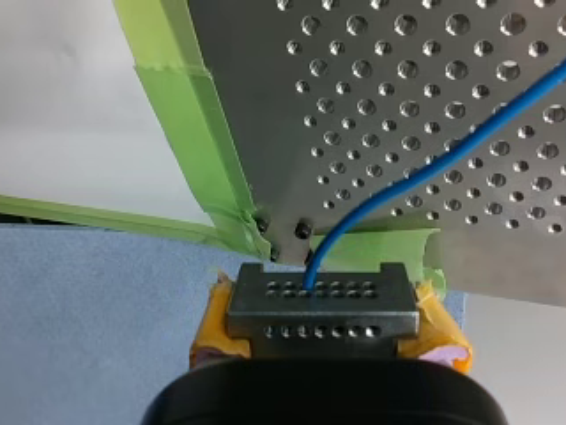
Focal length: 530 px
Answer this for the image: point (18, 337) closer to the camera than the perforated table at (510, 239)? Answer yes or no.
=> no
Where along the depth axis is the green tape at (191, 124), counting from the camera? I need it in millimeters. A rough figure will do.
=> 304 mm
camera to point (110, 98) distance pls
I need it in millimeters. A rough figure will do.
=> 314 mm
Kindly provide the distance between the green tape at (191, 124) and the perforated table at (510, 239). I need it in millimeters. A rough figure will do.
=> 187 mm
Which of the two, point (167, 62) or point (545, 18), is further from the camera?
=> point (167, 62)
